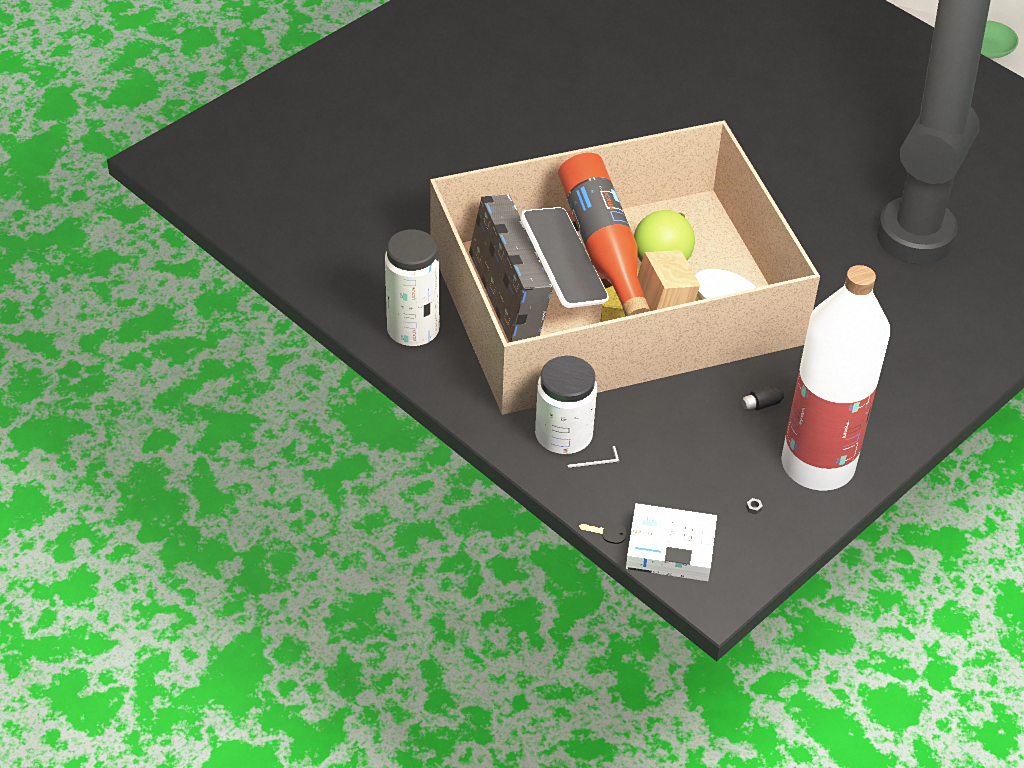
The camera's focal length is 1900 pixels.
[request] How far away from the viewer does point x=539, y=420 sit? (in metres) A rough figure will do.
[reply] Approximately 2.2 m.
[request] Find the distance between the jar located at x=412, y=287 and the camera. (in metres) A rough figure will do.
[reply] Approximately 2.3 m.
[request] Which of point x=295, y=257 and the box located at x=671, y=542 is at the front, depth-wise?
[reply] The box located at x=671, y=542.
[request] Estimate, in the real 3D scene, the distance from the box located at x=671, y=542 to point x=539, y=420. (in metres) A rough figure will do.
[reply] Approximately 0.2 m.
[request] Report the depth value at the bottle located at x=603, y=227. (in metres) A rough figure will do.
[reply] Approximately 2.3 m.
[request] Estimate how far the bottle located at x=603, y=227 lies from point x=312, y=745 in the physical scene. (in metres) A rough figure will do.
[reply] Approximately 1.1 m.
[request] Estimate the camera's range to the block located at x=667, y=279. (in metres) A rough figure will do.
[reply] Approximately 2.3 m.
